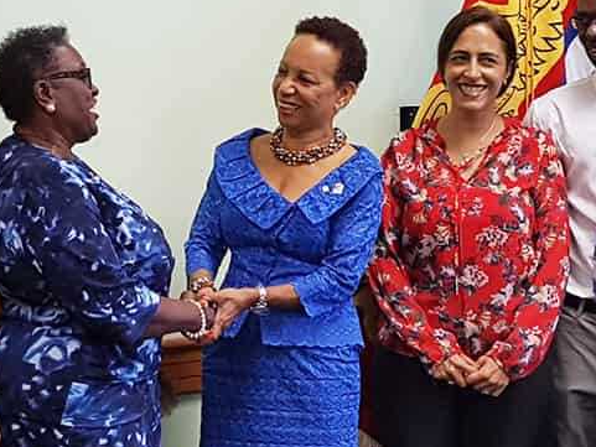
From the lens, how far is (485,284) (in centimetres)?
342

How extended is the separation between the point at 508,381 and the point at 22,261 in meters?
1.09

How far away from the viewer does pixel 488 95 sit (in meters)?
3.45

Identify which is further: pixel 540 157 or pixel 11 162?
pixel 540 157

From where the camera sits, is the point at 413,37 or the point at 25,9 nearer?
the point at 25,9

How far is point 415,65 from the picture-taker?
4220mm

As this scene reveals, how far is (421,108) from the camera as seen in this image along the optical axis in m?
3.91

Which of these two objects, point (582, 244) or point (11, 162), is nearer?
point (11, 162)

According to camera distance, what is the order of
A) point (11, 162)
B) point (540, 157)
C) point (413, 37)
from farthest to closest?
point (413, 37)
point (540, 157)
point (11, 162)

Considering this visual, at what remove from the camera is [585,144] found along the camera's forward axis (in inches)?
141

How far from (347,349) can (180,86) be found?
2.61 feet

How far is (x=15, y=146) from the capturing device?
2.99m

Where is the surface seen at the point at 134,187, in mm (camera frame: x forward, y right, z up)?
(3704, -367, 81)

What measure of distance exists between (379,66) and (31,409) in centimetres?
156

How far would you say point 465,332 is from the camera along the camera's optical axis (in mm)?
3450

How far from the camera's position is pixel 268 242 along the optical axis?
10.9ft

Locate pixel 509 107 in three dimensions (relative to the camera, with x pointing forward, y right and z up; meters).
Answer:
(4.00, 0.51, 0.28)

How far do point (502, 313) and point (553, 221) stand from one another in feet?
0.72

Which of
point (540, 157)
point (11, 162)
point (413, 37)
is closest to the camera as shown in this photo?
point (11, 162)

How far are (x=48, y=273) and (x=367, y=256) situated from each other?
2.35 feet

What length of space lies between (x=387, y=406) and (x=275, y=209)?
1.73 feet

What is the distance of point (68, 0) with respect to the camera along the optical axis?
140 inches

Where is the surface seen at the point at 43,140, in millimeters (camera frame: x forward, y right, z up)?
(3031, -467, 153)
